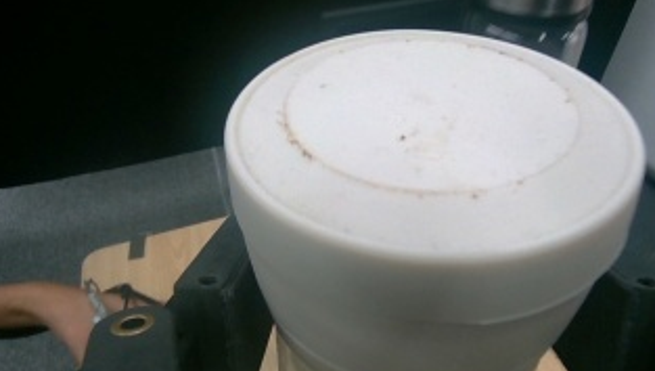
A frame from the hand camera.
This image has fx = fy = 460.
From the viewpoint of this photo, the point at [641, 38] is 1358 mm away.
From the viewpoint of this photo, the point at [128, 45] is 1096 mm away.
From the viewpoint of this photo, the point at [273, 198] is 58 mm away.
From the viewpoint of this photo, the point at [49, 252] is 1517 mm away.
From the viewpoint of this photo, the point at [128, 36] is 1082 mm away.
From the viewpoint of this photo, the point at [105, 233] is 1569 mm away.
